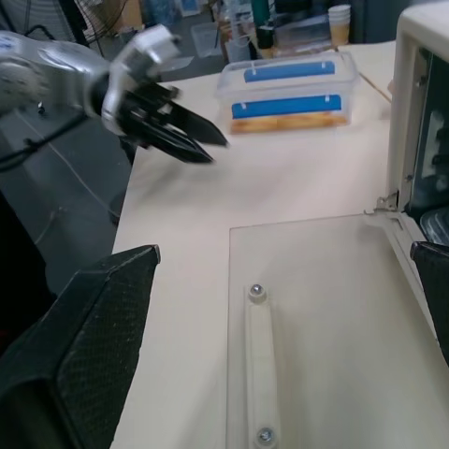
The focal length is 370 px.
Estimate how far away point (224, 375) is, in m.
0.26
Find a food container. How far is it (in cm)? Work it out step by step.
Position in the image: (292, 93)
Endpoints: (220, 101), (353, 86)
Size in the image = √((353 − 220)² + (101 − 86)²) = 134 px
True size ≈ 17.7 cm
Depth = focal length × true size / size in the image = 370 × 17.7 / 134 = 48.9 cm
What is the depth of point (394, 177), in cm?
30.3
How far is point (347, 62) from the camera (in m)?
0.56
